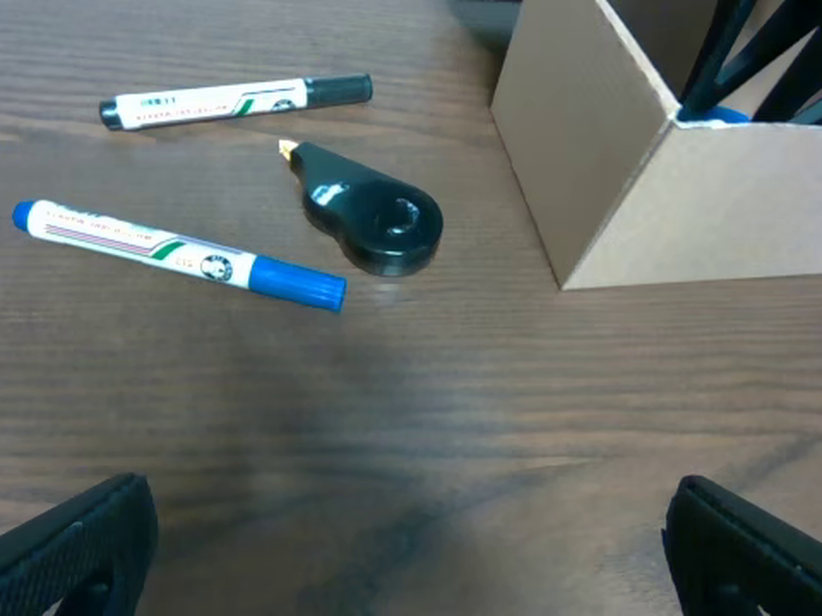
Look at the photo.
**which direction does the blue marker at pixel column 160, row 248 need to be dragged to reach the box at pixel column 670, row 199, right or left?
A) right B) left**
A

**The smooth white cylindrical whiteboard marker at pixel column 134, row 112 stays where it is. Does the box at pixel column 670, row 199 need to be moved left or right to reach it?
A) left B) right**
A

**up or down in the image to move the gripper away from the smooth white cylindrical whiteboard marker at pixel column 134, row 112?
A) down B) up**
A

